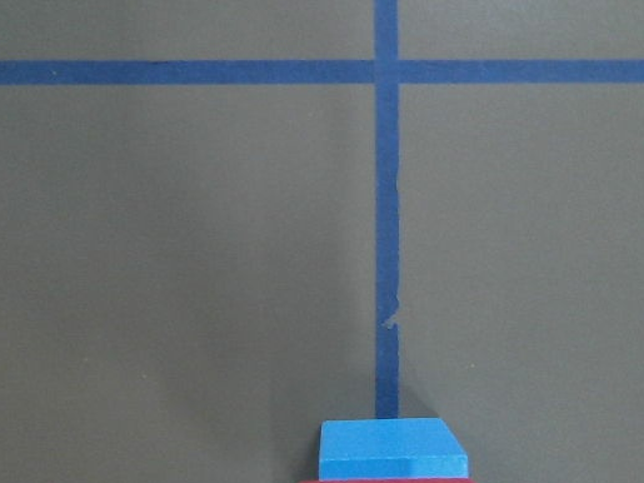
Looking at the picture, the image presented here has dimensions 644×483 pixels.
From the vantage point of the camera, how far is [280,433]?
0.240m

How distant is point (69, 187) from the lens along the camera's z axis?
244 millimetres

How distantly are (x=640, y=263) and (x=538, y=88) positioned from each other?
8.6cm

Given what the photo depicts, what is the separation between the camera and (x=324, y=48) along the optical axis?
0.803 ft

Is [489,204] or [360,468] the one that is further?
[489,204]

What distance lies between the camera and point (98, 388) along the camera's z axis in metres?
0.242

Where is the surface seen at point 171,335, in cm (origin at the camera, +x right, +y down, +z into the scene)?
(-6.2, 3.9, 24.2)

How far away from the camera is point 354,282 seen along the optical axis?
0.794 ft

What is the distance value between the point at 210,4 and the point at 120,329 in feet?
0.457

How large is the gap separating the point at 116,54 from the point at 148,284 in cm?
9.6

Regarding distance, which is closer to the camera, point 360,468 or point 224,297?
point 360,468

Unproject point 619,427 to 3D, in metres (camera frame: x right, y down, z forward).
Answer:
(0.127, 0.079, 0.239)

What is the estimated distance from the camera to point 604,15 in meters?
0.244

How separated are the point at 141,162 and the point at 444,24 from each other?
13.8 centimetres

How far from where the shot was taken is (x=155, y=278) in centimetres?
24.3

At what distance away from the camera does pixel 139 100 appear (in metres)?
0.245

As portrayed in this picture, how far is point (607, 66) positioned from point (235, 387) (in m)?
0.206

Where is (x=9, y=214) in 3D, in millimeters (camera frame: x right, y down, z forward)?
(-128, -11, 244)

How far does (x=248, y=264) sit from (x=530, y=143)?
0.424 feet

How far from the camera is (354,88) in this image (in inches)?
9.61
